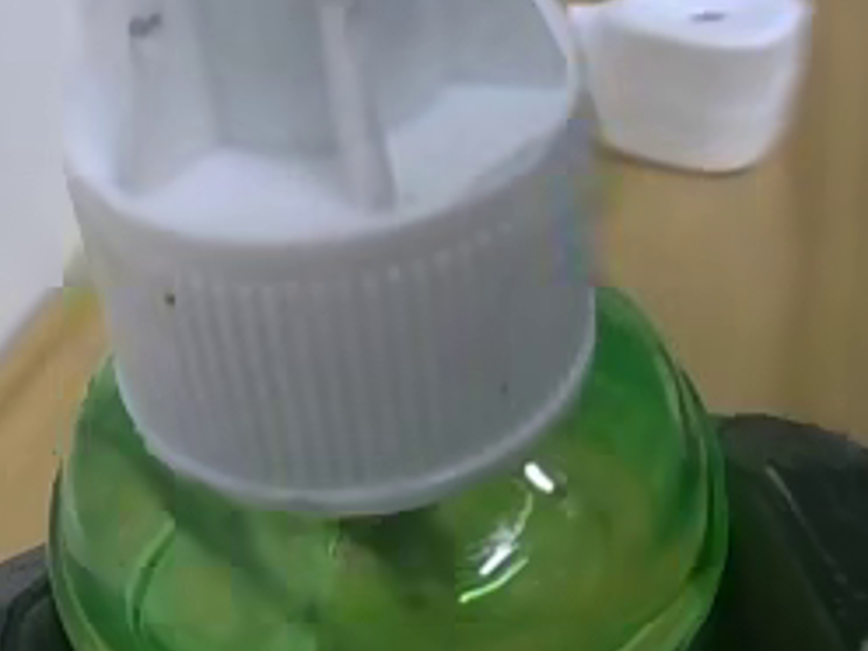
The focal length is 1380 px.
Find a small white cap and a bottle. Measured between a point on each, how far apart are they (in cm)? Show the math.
Small white cap: pixel (330, 138), depth ≈ 6.3 cm
Bottle: pixel (383, 649), depth ≈ 7.5 cm
Difference in the image plane ≈ 2.5 cm
Depth difference = 7.5 − 6.3 = 1.2 cm
Straight-line distance = √(difference in the image plane² + depth difference²) = √(2.5² + 1.2²) = 2.8 cm
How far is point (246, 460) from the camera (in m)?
0.07
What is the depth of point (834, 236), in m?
0.41
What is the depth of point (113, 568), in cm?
7.9
